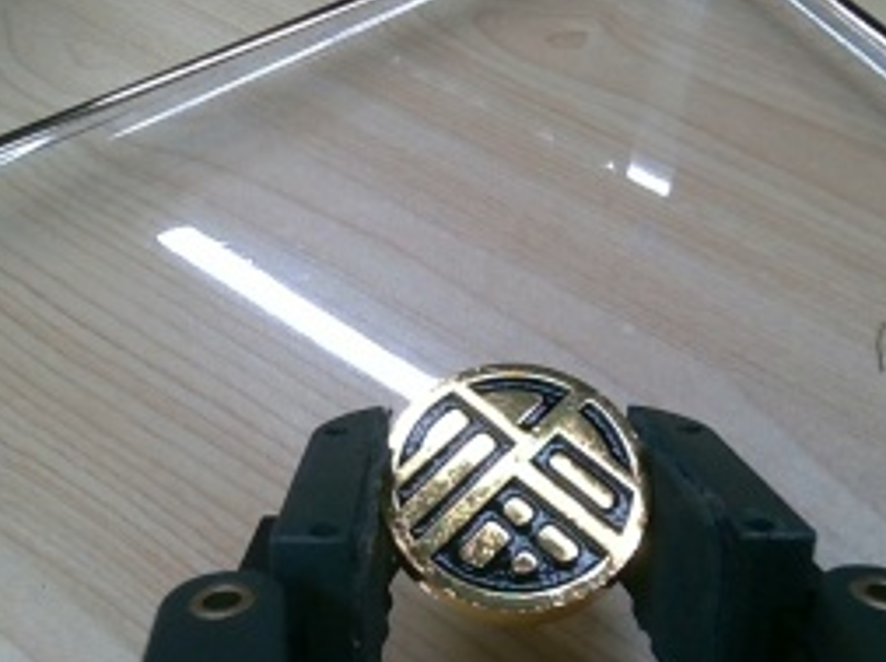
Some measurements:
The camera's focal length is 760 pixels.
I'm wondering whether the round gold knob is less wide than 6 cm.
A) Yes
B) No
A
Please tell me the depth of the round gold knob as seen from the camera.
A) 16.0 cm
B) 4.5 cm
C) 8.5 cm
C
